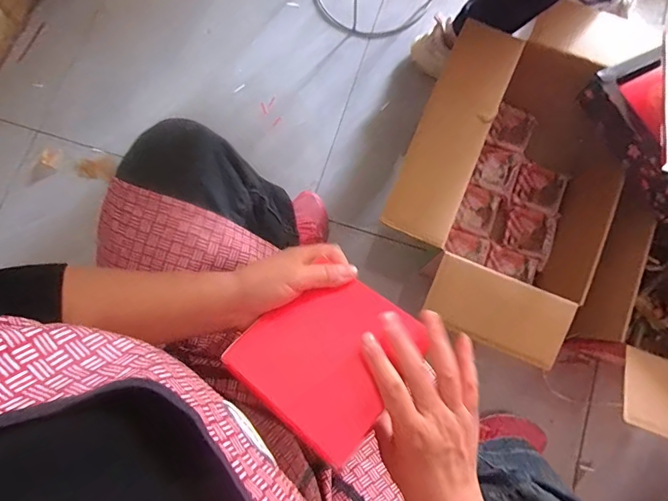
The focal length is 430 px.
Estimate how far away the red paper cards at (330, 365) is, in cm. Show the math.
Endpoints: (379, 293), (274, 415)
Physical span: about 13.4 cm
Span in pixels = sqrt((379 - 274)^2 + (415 - 293)^2) = 161 px
Depth = focal length * physical span / span in pixels = 430 * 13.4 / 161 = 35.8 cm
